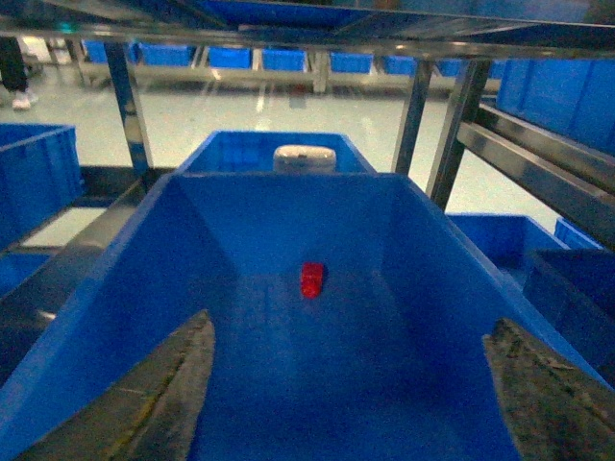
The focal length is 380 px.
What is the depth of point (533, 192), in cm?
67.3
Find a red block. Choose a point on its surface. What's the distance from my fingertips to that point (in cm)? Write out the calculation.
Where the fingertips would meet: at (347, 326), depth ≈ 10.1 cm
Red block: at (312, 279), depth ≈ 58.0 cm
Ahead = object depth - fingertip depth = 58.0 - 10.1 = 47.9 cm
Right of the fingertips ≈ -1.0 cm
Down from the fingertips ≈ 3.8 cm
Straight-line distance = √(ahead² + right² + down²) = √(47.9² + (-1.0)² + 3.8²) = 48.1 cm
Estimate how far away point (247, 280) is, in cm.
61.3
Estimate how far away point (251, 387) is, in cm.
43.4
